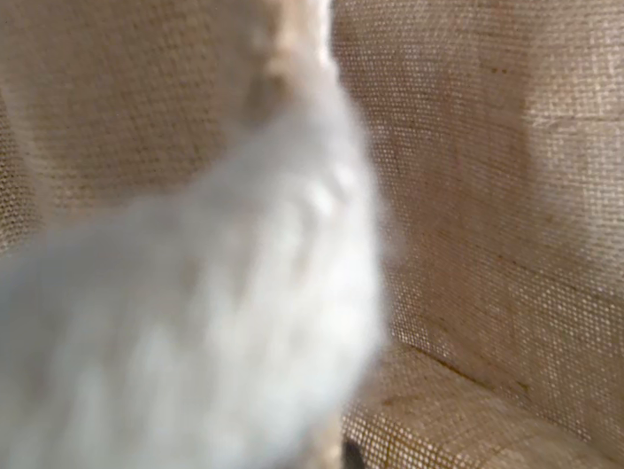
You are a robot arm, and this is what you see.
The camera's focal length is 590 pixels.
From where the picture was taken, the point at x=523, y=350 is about 9 inches away.
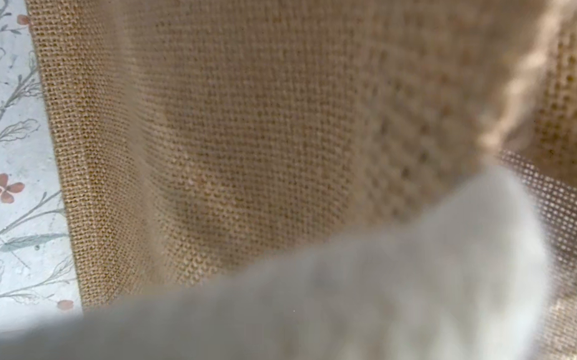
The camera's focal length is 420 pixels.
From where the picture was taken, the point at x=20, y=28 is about 8 inches away.
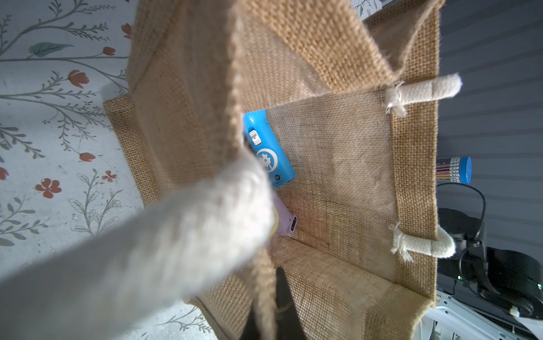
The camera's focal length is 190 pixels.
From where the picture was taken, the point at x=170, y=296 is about 3 inches away.
